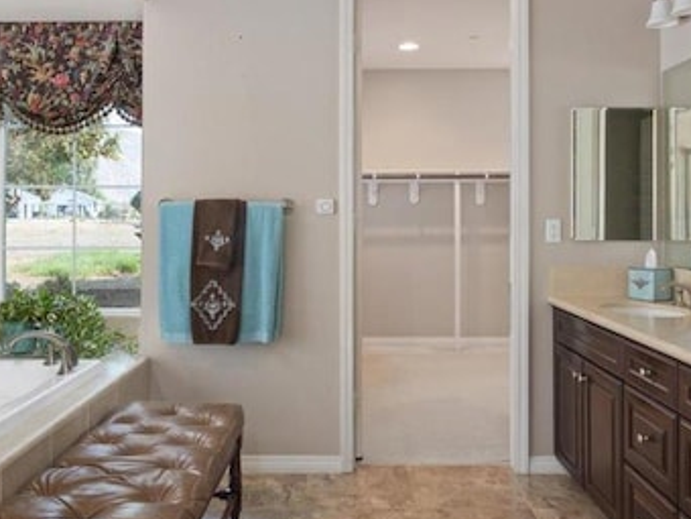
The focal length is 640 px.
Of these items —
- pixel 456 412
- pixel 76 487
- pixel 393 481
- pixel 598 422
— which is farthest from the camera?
pixel 456 412

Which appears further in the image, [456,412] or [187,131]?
[456,412]

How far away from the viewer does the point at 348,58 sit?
3.04 m

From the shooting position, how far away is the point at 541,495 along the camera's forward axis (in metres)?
2.90

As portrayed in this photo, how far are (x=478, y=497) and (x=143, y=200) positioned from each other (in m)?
2.07

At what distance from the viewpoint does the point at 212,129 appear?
10.1 feet

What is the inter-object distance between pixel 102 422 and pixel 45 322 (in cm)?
85

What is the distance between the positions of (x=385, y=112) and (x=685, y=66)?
3341 millimetres

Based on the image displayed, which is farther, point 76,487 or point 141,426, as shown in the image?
point 141,426

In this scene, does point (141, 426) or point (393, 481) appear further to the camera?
point (393, 481)

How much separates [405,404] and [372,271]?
1.94 meters

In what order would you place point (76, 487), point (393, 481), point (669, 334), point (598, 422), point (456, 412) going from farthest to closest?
point (456, 412) → point (393, 481) → point (598, 422) → point (669, 334) → point (76, 487)

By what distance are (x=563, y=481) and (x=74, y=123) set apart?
3.10 m

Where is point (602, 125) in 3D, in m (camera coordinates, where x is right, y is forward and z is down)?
(1.24, 3.08, -0.65)

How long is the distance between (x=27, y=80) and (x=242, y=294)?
1.71m

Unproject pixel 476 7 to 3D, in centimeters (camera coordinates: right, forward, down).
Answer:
(87, 422, -168)

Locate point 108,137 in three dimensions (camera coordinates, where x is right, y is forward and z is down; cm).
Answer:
(-139, 372, -72)

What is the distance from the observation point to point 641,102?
310 cm

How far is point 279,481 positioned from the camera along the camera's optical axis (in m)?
3.02

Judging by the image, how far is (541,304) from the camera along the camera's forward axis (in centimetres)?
314

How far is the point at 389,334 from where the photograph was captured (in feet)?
20.0

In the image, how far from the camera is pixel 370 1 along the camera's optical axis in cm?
410

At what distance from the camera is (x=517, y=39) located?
306 cm
